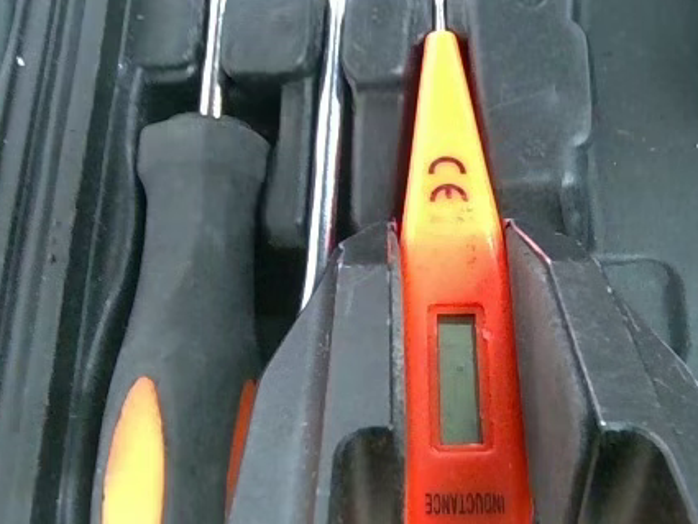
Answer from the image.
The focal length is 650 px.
Where along the depth axis is the spot at pixel column 312, row 181, counting from the camera? 11.3 centimetres
Where along the depth axis is the spot at pixel column 261, row 263, counting from the camera? 11.5 centimetres
Where along the depth axis is the slim orange tester at pixel column 452, row 357, counting from the camera? 8.6 centimetres
Where along the depth axis is the spot at pixel column 56, row 55, counting from the camera? 11.8 centimetres
Where along the depth axis is the spot at pixel column 551, row 189, counting from the camera? 10.2 centimetres
